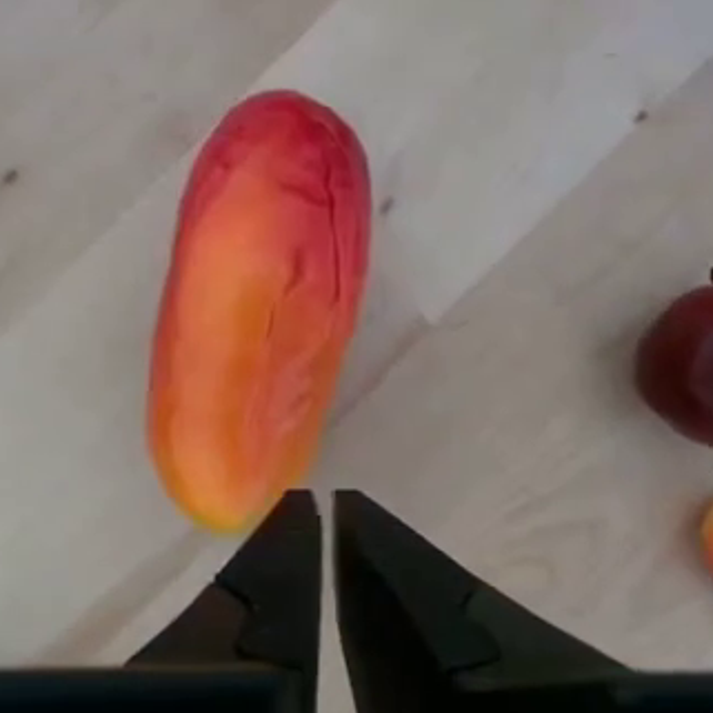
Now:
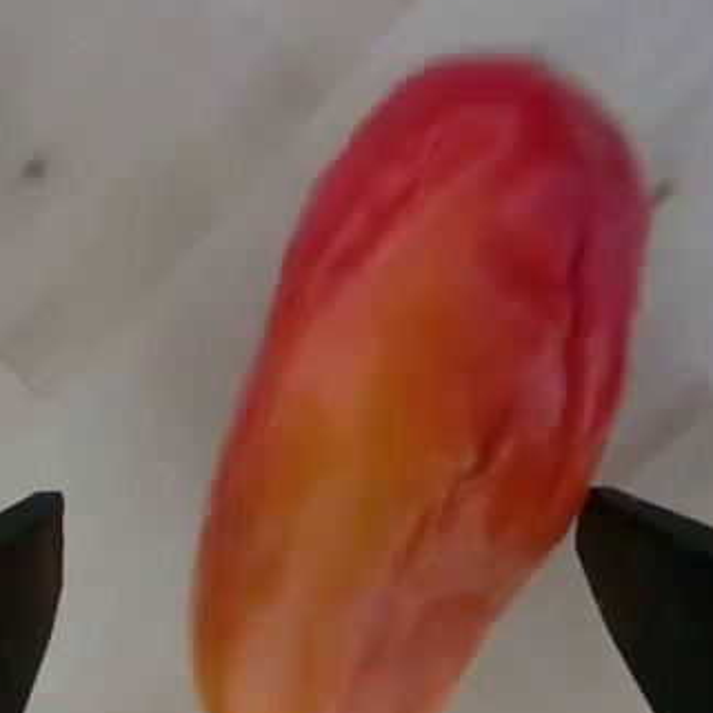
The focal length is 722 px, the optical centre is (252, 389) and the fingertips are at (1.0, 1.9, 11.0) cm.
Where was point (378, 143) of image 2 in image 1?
[226, 132]
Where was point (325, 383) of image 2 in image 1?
[210, 248]
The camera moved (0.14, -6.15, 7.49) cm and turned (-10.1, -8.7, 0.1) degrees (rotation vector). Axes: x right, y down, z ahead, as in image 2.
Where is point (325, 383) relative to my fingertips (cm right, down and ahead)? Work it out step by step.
Match in image 1: (210, 248)
Lens distortion: small
With the camera's turn undone = (210, 248) rotated by (10.1, 8.7, -0.1) degrees = (320, 109)
Parallax in y = 109 − 383 = -274 px
Pixels from centre = 109 − 389 = -280 px
Depth = (focal length × move down − pixels from centre × move ahead) ÷ parallax = (722 × (-6.15) − (-280) × 7.49) ÷ (-274) = (-4440.3 − (-2097.2)) ÷ (-274) = -2343.1 ÷ (-274) = 8.6 cm
Right of the camera = (x − centre x) × depth ÷ focal length = (325 − 252) × 8.6 ÷ 722 = 0.9 cm
Down from the camera = (y − centre y) × depth ÷ focal length = (383 − 389) × 8.6 ÷ 722 = -0.1 cm
From the fingertips = (right, down, depth) − fingertips = (0.9, -0.1, 8.6) − (1.0, 1.9, 11.0) = (-0.1, -2.0, -2.4) cm
Between the fingers? no
